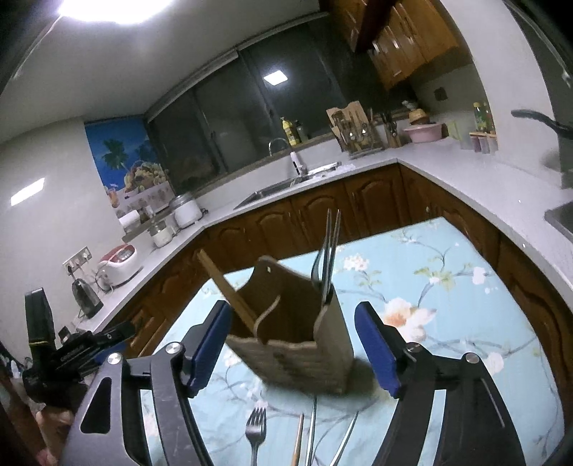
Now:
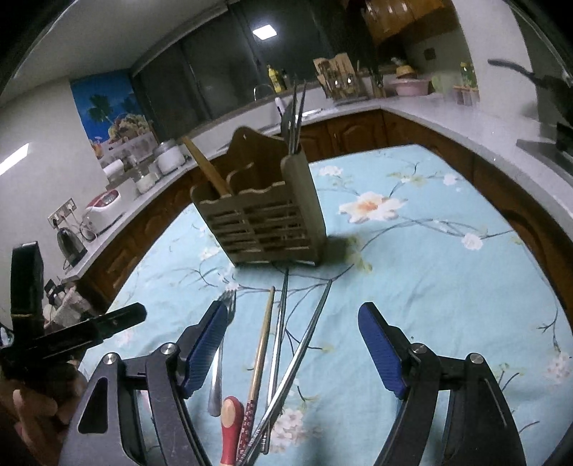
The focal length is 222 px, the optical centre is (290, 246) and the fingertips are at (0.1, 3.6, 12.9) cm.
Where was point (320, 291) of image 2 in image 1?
[347, 423]
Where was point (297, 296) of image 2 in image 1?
[325, 426]
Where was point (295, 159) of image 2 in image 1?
[327, 312]
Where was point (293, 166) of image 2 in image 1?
[325, 322]
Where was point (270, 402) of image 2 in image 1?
out of view
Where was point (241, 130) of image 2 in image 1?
[265, 262]
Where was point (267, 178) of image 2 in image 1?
[295, 317]
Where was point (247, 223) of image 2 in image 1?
[276, 362]
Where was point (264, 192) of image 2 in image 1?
[295, 348]
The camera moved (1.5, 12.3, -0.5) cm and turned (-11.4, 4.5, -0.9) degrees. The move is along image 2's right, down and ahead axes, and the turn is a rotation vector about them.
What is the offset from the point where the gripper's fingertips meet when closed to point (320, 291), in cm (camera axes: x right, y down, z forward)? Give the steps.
Match in image 1: (347, 423)
Lens distortion: too large to triangulate
Depth ≈ 25.1 cm
Right of the camera = (x - centre x) * depth / focal length = (320 - 290) * 25.1 / 222 = 3.4 cm
Down from the camera = (y - centre y) * depth / focal length = (291 - 246) * 25.1 / 222 = 5.1 cm
From the fingertips = (right, down, depth) - fingertips = (3.4, 5.1, 25.1) - (0.1, 3.6, 12.9) = (3.3, 1.5, 12.2) cm
If I closed now, would that point be between the fingertips? no
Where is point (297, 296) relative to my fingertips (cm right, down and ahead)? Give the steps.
Match in image 1: (325, 426)
Lens distortion: too large to triangulate
Depth ≈ 25.7 cm
Right of the camera ≈ 0.8 cm
Down from the camera ≈ 6.0 cm
From the fingertips = (right, down, depth) - fingertips = (0.8, 6.0, 25.7) - (0.1, 3.6, 12.9) = (0.7, 2.4, 12.8) cm
If I closed now, would that point be between the fingertips? no
